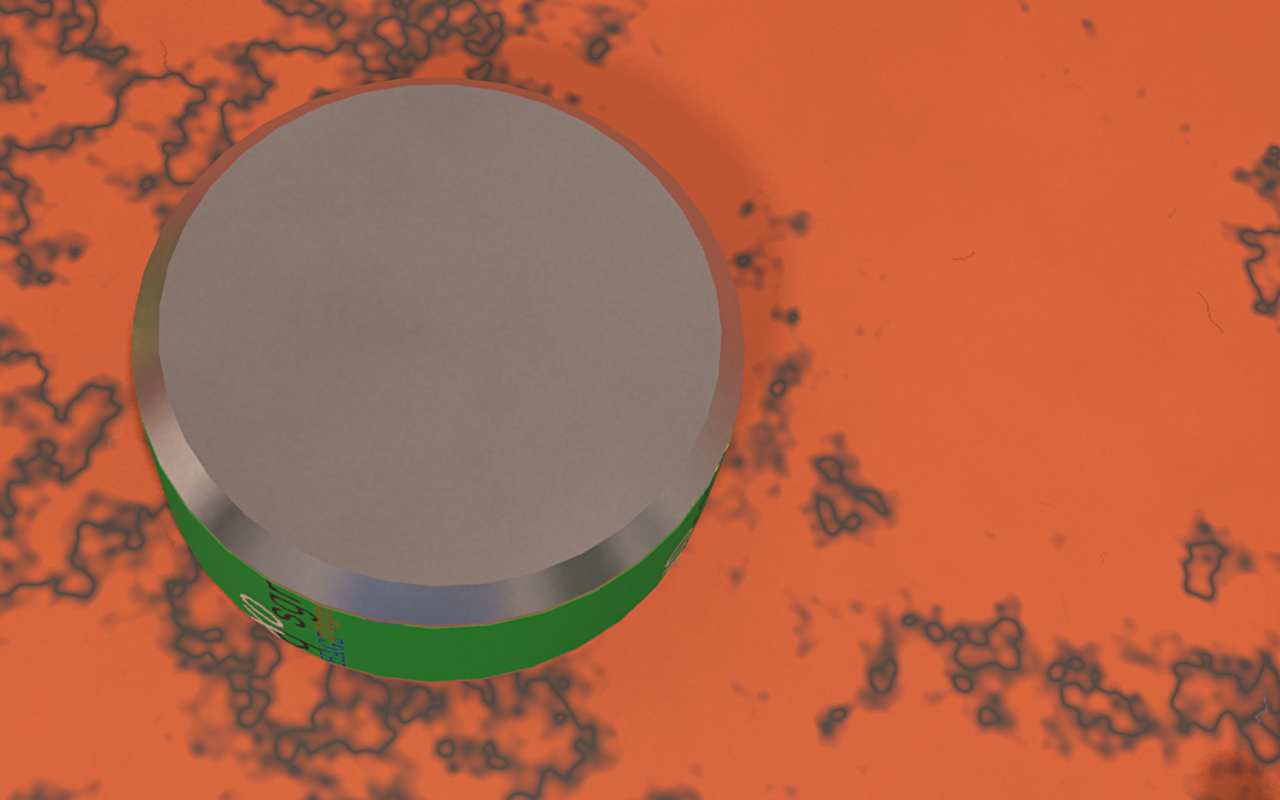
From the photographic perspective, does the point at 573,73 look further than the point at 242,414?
Yes

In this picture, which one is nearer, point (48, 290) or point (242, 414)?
point (242, 414)

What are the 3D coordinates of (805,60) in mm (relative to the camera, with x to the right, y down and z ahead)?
(29, -59, 329)

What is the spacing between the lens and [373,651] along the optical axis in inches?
10.23

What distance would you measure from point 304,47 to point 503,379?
0.090 m

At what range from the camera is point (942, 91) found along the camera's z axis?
12.96 inches

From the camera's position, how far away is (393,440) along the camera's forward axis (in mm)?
253

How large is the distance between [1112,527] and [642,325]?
0.285 feet

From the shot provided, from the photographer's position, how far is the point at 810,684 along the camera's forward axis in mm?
282

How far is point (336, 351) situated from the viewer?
0.258 m

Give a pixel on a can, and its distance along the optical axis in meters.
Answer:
[437, 376], 0.258 meters

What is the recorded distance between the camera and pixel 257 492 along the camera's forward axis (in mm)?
248

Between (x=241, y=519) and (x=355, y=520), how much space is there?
0.048 ft

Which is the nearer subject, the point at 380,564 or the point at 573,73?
the point at 380,564

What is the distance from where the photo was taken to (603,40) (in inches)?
12.82

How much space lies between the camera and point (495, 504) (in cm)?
25.1

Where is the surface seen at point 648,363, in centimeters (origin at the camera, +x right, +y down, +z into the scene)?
(0.1, -0.5, 26.2)

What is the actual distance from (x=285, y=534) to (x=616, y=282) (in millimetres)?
58
